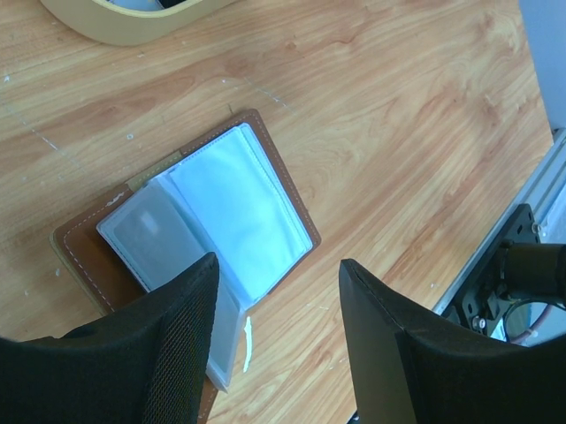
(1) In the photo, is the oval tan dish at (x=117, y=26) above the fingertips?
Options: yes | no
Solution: yes
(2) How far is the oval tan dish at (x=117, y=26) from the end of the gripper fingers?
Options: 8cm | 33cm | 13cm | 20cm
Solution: 13cm
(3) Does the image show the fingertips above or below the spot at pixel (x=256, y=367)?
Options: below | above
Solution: above
